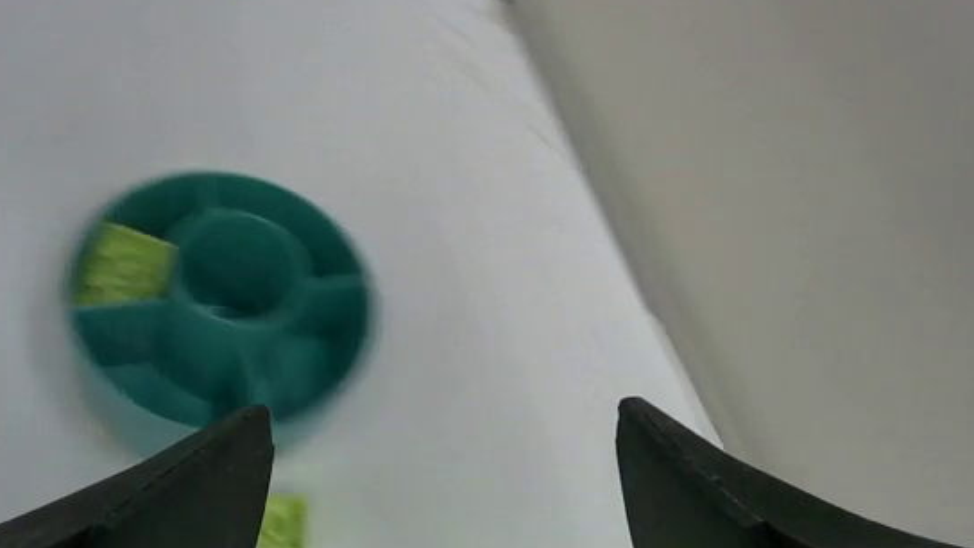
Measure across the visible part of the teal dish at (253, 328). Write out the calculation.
Physical size: about 15.0 cm
Edges: (70, 320), (372, 300)
Size in pixels = sqrt((372 - 70)^2 + (320 - 300)^2) = 303 px
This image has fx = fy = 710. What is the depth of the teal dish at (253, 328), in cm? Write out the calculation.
Distance = focal length * physical size / size in pixels = 710 * 15.0 / 303 = 35.1 cm
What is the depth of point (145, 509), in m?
0.092
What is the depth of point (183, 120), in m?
0.496
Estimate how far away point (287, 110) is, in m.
0.539
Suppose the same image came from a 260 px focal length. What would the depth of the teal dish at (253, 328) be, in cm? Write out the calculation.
Distance = focal length * physical size / size in pixels = 260 * 15.0 / 303 = 12.9 cm
